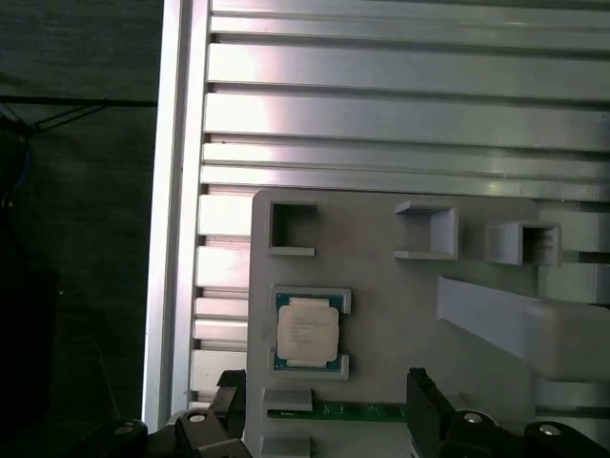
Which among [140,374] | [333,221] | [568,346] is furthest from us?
[140,374]

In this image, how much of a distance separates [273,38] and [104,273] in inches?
41.74

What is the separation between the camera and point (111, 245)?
1147 mm

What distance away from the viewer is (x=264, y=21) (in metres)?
0.298

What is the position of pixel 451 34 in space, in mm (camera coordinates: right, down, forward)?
(117, -157, 296)

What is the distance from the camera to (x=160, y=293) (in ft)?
0.955

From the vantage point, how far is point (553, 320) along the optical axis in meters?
0.145

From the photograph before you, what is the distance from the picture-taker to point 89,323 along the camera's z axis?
1133 millimetres

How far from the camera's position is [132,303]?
113.6 cm

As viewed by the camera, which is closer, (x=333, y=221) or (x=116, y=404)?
(x=333, y=221)

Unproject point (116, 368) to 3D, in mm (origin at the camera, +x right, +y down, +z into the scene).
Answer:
(-561, 408, 1129)

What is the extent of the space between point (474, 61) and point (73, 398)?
133.4cm

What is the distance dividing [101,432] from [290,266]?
194 mm

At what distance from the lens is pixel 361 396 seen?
11.08 inches

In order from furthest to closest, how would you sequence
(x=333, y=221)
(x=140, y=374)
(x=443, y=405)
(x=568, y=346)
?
(x=140, y=374), (x=333, y=221), (x=568, y=346), (x=443, y=405)

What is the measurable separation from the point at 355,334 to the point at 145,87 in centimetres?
116.7

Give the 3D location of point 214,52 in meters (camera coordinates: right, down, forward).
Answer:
(-0.070, -0.142, 0.296)

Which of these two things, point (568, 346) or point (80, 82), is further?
point (80, 82)

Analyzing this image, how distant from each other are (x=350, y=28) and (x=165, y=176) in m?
0.187

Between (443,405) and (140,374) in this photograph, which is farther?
(140,374)

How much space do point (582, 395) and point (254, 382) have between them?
0.252 m

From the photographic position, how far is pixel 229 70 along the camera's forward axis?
0.296 meters

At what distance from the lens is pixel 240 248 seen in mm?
293
